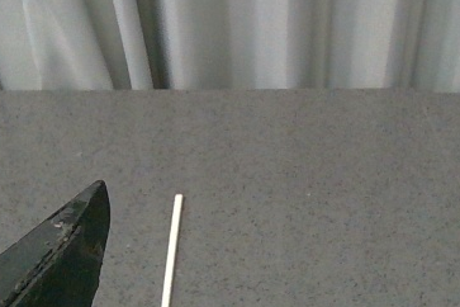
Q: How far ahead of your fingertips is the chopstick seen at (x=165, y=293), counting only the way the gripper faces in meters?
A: 0.191
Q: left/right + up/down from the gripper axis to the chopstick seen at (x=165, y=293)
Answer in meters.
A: 0.090 to the left; 0.284 down
